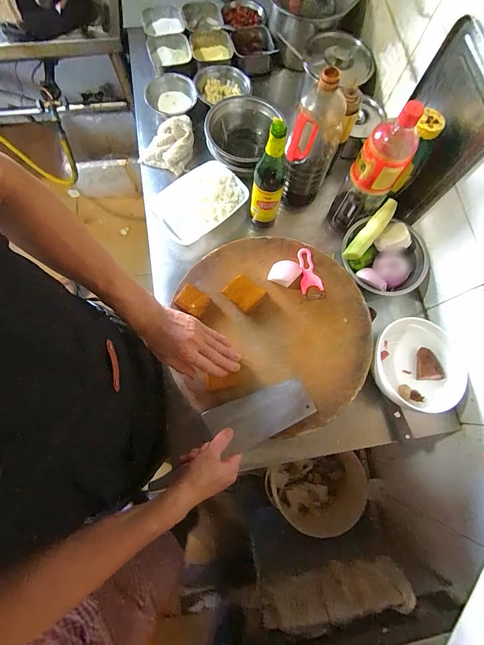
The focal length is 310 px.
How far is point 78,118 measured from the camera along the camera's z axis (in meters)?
1.665

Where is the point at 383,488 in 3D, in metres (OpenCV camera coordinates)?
(0.474, 0.556, 1.047)

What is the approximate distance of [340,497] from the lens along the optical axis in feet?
3.860

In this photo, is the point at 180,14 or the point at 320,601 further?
the point at 180,14

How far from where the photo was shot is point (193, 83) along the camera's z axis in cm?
81.4

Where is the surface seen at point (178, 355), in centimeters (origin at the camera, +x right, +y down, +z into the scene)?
(-10.2, 5.3, 50.3)

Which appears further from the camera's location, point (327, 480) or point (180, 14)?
point (327, 480)

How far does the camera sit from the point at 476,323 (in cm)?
60.4

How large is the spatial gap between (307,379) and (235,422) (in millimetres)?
152

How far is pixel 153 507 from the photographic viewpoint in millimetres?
416

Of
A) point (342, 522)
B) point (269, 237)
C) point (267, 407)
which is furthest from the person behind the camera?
point (342, 522)

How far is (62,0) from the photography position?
0.962 metres

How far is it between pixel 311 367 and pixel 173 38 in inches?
38.68

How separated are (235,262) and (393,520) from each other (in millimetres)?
1064

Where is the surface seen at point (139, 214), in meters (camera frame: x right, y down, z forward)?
(-0.541, -0.571, 1.654)

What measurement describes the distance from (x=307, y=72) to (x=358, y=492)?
1332 mm

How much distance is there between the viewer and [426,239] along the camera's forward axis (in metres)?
0.678

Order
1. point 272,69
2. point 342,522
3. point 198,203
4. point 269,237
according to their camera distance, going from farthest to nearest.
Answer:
point 342,522 > point 272,69 > point 198,203 > point 269,237

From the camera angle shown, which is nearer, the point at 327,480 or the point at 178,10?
the point at 178,10

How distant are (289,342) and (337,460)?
0.776 meters

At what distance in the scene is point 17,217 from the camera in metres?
0.393

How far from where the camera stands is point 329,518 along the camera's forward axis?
1169 mm

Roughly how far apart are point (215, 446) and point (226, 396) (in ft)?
0.287
